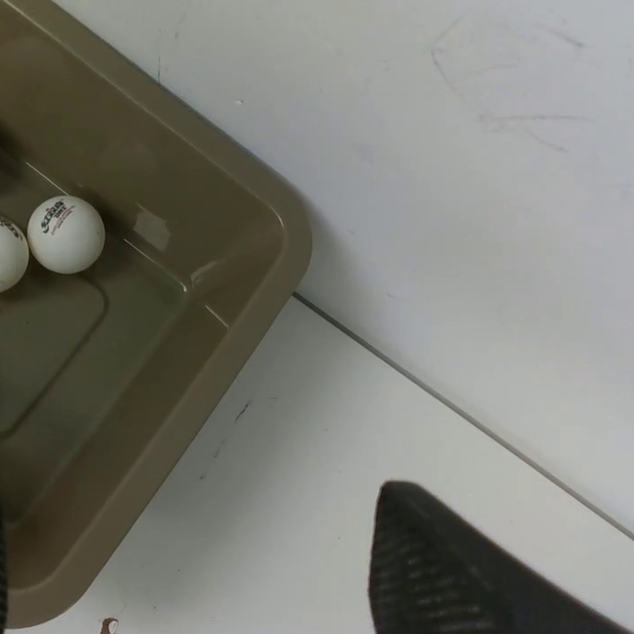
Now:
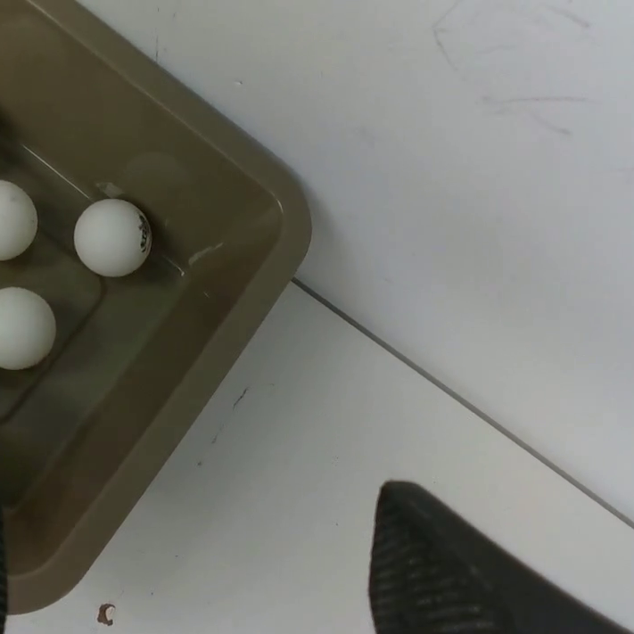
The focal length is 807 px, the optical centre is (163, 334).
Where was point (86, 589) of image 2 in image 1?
[88, 604]
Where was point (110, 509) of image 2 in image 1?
[111, 523]
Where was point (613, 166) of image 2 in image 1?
[610, 182]
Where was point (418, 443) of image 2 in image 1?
[421, 458]
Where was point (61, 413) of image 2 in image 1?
[63, 427]
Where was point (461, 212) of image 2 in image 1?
[460, 228]
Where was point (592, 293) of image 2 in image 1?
[592, 308]
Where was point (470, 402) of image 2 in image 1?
[472, 417]
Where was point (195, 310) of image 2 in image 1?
[197, 325]
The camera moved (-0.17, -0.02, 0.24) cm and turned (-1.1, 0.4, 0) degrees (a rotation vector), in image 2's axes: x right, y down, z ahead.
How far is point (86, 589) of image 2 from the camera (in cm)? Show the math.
Match in image 1: (88, 604)
Lens distortion: small
With the camera's turn undone = (88, 604) rotated by (1.1, -0.4, 0) degrees = (83, 587)
Disparity in x = 83 - 86 = -3 px, too small to triangulate
Depth ≈ 39.8 cm
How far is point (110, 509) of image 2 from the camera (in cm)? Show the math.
Match in image 1: (111, 523)
Lens distortion: small
With the camera's turn undone = (111, 523) rotated by (1.1, -0.4, 0) degrees = (106, 507)
Disparity in x = 106 - 110 = -4 px, too small to triangulate
Depth ≈ 32.0 cm
